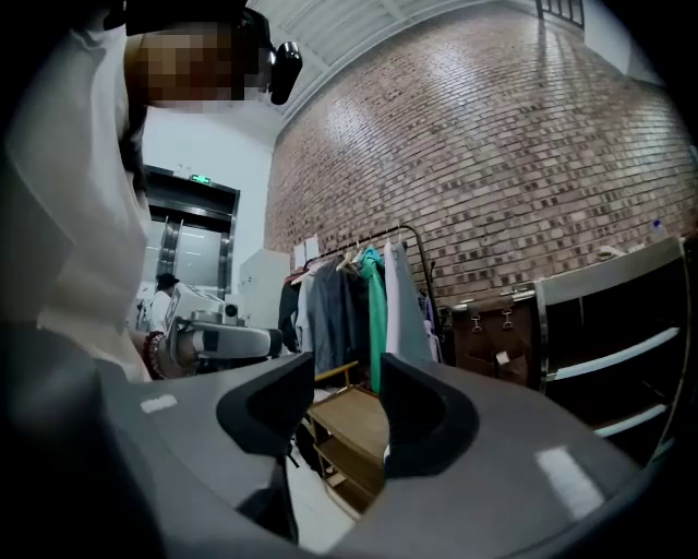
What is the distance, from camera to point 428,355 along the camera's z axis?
0.567m

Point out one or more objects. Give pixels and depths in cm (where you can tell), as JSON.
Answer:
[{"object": "brown case", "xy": [490, 328], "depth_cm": 42.8}, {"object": "wooden table", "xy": [354, 431]}]

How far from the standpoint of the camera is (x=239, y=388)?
0.047m

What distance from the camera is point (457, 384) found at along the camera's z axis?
0.048 metres

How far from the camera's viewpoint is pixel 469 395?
4.1cm

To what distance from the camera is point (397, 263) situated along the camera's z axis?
664 mm
